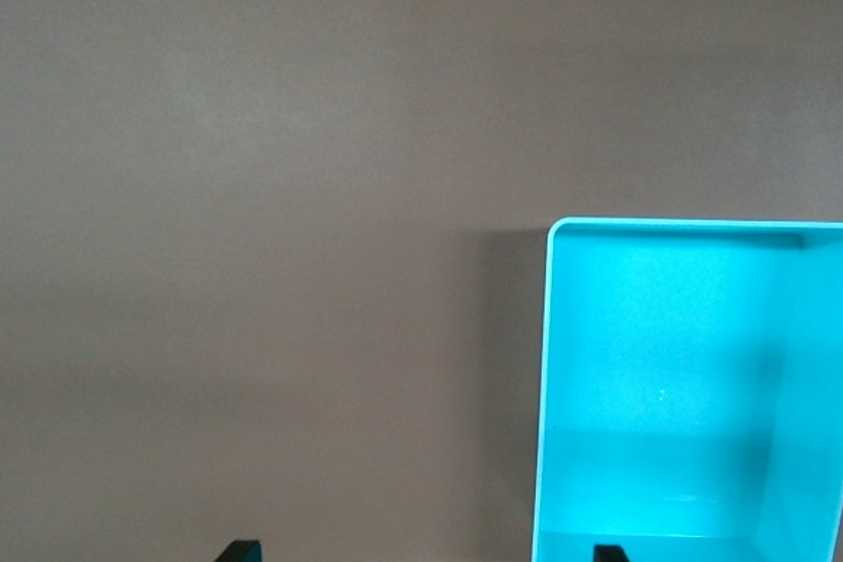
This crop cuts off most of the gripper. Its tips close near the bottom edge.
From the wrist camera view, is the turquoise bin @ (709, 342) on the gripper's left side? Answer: no
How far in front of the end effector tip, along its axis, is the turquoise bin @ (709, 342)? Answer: 34.5 centimetres
